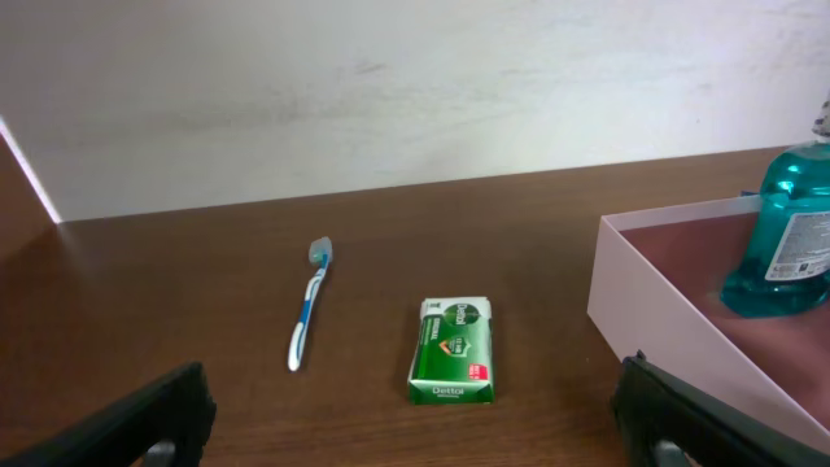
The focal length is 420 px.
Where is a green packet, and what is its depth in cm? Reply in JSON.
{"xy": [450, 371], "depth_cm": 28.0}
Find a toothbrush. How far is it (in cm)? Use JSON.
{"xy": [320, 252], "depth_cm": 46.4}
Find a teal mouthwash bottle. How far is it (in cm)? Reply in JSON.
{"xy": [776, 286], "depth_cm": 30.4}
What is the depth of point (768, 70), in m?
0.557
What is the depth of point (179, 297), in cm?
43.2
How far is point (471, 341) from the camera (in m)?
0.297
